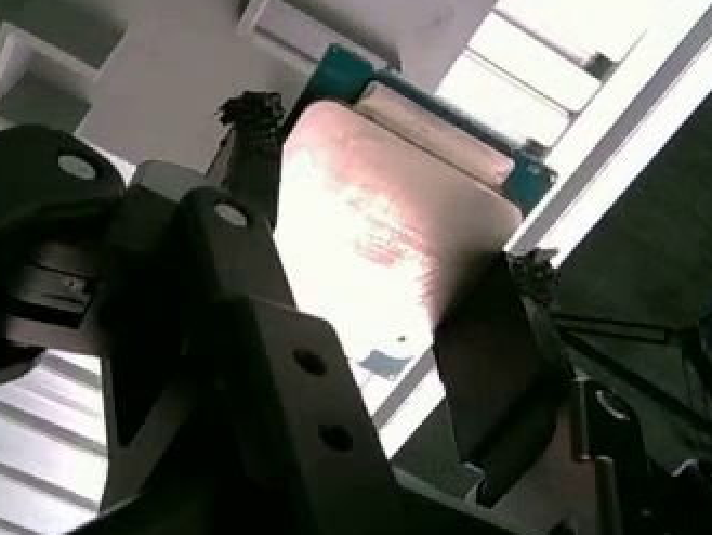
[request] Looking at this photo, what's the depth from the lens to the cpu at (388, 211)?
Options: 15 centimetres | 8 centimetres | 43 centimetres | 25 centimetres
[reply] 15 centimetres
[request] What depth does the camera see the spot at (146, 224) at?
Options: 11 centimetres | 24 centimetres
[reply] 11 centimetres
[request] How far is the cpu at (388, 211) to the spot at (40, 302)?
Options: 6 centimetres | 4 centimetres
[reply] 6 centimetres
